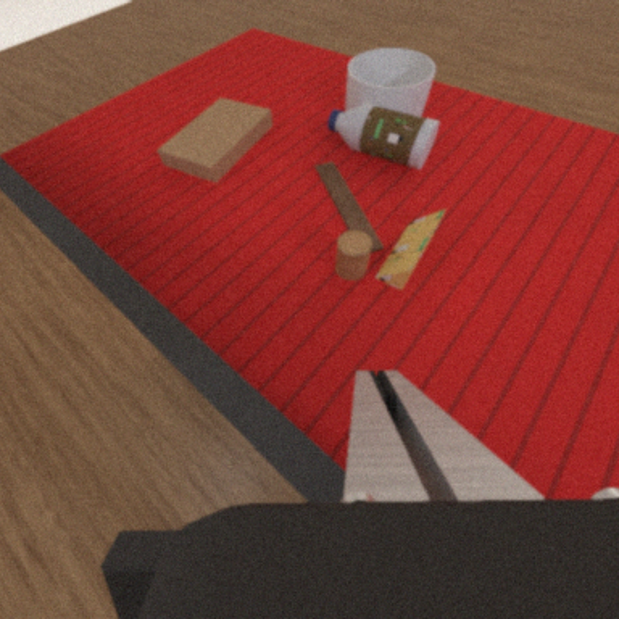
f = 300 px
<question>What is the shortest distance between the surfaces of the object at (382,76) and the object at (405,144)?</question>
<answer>approximately 1.1 cm</answer>
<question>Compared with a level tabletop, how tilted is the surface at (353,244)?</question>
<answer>approximately 1°</answer>
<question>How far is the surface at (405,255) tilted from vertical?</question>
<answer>approximately 42°</answer>
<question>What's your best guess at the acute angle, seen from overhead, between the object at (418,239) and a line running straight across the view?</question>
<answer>approximately 58°</answer>
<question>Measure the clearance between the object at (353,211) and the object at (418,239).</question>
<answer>approximately 1.1 cm</answer>
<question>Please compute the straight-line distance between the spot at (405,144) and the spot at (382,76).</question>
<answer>approximately 22.8 cm</answer>
